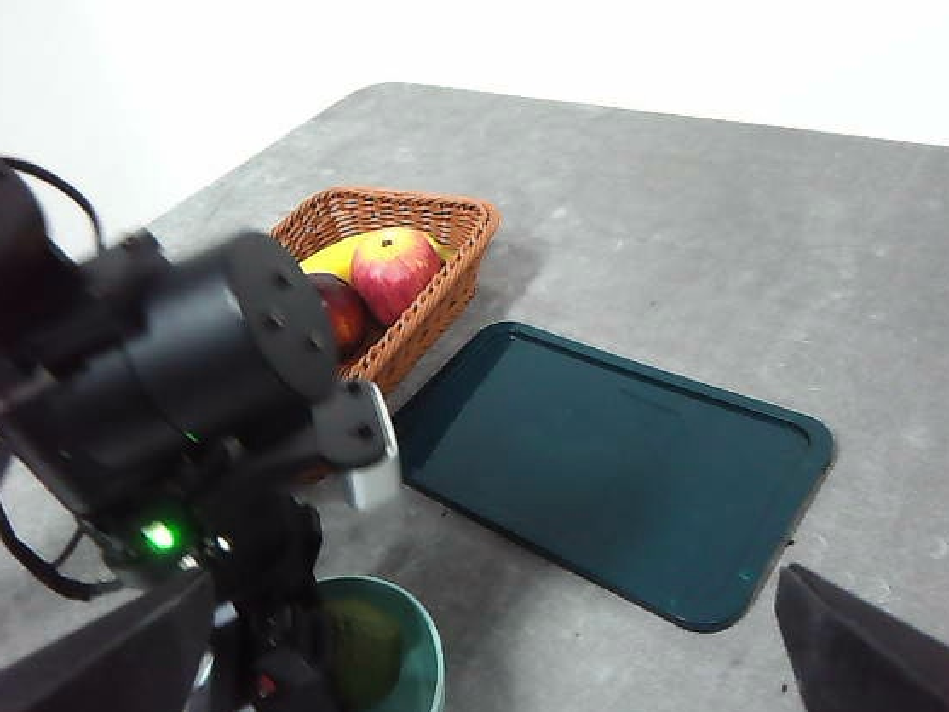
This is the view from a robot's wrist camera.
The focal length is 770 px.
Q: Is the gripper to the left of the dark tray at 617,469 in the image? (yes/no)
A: yes
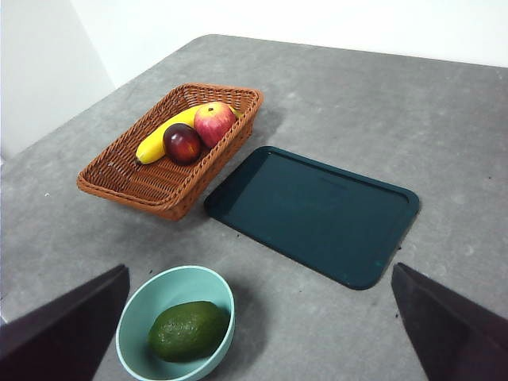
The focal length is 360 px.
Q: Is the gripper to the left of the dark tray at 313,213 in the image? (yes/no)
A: yes
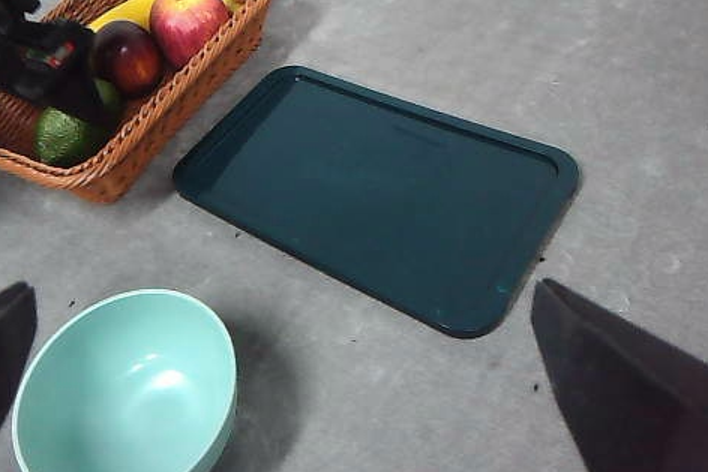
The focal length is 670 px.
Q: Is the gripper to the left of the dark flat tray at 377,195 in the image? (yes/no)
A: yes
